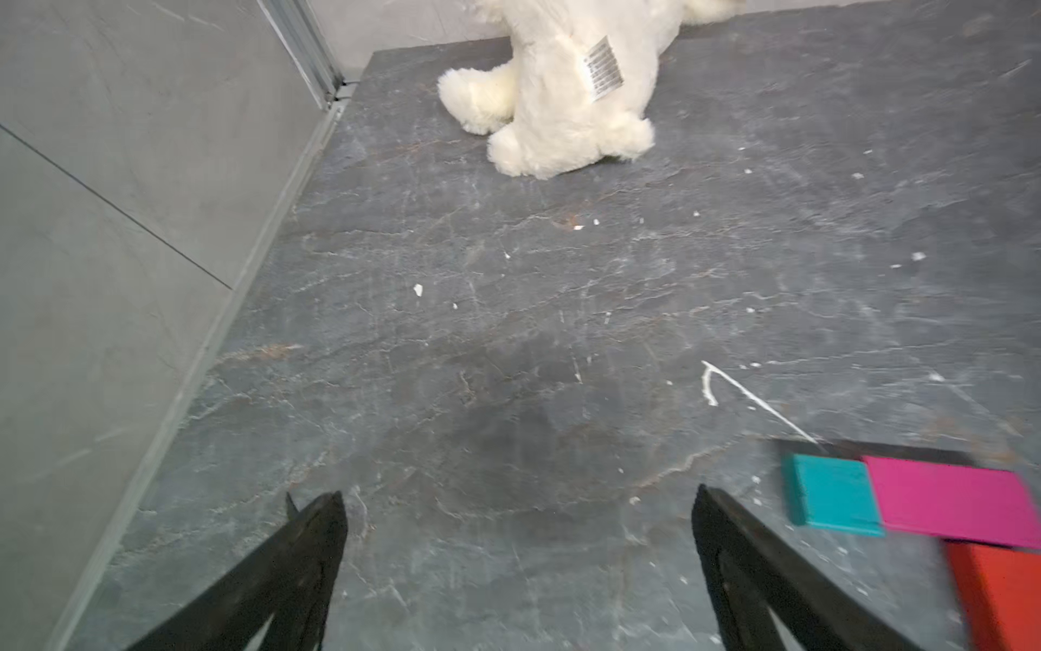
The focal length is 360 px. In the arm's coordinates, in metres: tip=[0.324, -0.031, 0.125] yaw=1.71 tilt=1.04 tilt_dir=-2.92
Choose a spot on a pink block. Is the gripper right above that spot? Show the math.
Pink block: at (941, 500)
Going straight down, the gripper lands at: (549, 538)
Offset right in the picture ≈ 0.173 m
Offset up in the picture ≈ 0.011 m
Picture right, in the arm's axes = (cos(yaw), sin(yaw)) = (cos(1.71), sin(1.71)) = (-0.139, 0.990)
Picture up, in the arm's axes = (-sin(yaw), cos(yaw)) = (-0.990, -0.139)
Move = offset right * picture right + offset up * picture up = 0.173 * (-0.139, 0.990) + 0.011 * (-0.990, -0.139) = (-0.035, 0.170) m
Target = tip + move = (0.324, -0.031) + (-0.035, 0.170) = (0.289, 0.139) m
Length of the move = sqrt((-0.035)^2 + 0.170^2) = 0.174 m
Lined up (within 0.02 m)? 0.174 >= 0.02, so no
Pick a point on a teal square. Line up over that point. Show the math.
Teal square: at (829, 493)
Going straight down, the gripper lands at: (549, 538)
Offset right in the picture ≈ 0.130 m
Offset up in the picture ≈ 0.015 m
Picture right, in the arm's axes = (cos(yaw), sin(yaw)) = (cos(1.71), sin(1.71)) = (-0.139, 0.990)
Picture up, in the arm's axes = (-sin(yaw), cos(yaw)) = (-0.990, -0.139)
Move = offset right * picture right + offset up * picture up = 0.130 * (-0.139, 0.990) + 0.015 * (-0.990, -0.139) = (-0.033, 0.127) m
Target = tip + move = (0.324, -0.031) + (-0.033, 0.127) = (0.291, 0.096) m
Length of the move = sqrt((-0.033)^2 + 0.127^2) = 0.131 m
Lined up before moving (within 0.02 m)? 0.131 >= 0.02, so no
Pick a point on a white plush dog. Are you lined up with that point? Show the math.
White plush dog: at (529, 102)
Going straight down, the gripper lands at: (549, 538)
Offset right in the picture ≈ 0.003 m
Offset up in the picture ≈ 0.247 m
Picture right, in the arm's axes = (cos(yaw), sin(yaw)) = (cos(1.71), sin(1.71)) = (-0.139, 0.990)
Picture up, in the arm's axes = (-sin(yaw), cos(yaw)) = (-0.990, -0.139)
Move = offset right * picture right + offset up * picture up = 0.003 * (-0.139, 0.990) + 0.247 * (-0.990, -0.139) = (-0.245, -0.031) m
Target = tip + move = (0.324, -0.031) + (-0.245, -0.031) = (0.079, -0.062) m
Length of the move = sqrt((-0.245)^2 + (-0.031)^2) = 0.247 m
Lined up (within 0.02 m)? 0.247 >= 0.02, so no
